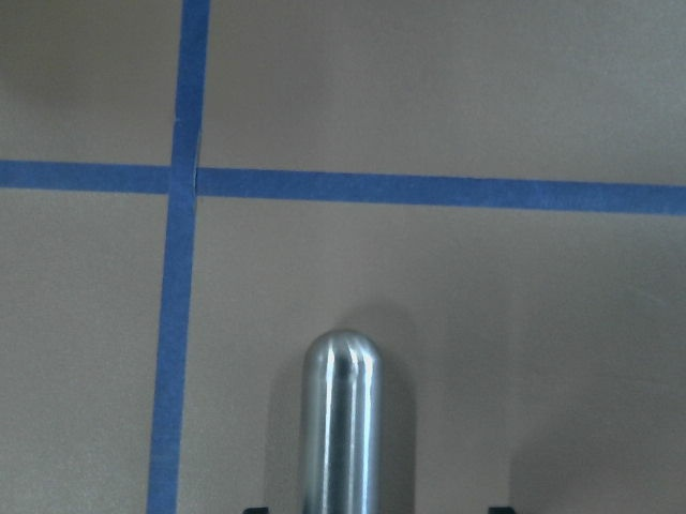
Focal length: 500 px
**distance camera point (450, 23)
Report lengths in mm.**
approx. 169 mm

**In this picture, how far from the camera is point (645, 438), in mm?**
approx. 157 mm

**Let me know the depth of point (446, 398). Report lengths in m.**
approx. 0.161 m

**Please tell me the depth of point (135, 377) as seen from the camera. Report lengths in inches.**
approx. 6.6 in

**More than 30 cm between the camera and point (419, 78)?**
no

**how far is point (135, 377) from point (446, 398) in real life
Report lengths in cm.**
approx. 10.3 cm

